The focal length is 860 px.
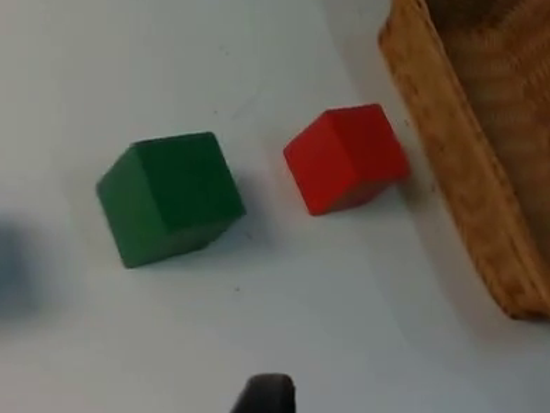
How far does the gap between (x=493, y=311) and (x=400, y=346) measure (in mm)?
94

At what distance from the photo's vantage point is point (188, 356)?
1.476ft

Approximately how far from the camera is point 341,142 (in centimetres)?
50.5

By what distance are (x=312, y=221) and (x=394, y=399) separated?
118mm

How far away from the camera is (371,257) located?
54.8cm

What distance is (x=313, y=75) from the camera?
1.966 ft

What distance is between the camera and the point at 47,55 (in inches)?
19.33

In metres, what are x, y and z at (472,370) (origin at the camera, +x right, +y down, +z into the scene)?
(0.127, 0.105, 0.550)

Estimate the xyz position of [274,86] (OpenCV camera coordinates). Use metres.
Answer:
(-0.001, -0.080, 0.574)

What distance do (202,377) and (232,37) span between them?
0.777 ft

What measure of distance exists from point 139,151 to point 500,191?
0.790 ft

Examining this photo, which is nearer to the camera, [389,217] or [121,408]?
[121,408]

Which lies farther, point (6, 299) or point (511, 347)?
point (511, 347)

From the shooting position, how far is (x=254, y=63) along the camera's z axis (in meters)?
0.574

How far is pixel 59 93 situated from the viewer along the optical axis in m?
0.484

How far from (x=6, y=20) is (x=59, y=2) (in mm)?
37

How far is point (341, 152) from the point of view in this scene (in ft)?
1.654

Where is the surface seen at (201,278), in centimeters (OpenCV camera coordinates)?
(-4.0, 3.9, 47.5)

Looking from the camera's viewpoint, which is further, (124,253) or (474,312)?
(474,312)

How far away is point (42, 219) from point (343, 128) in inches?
7.04

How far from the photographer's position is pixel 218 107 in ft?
1.769
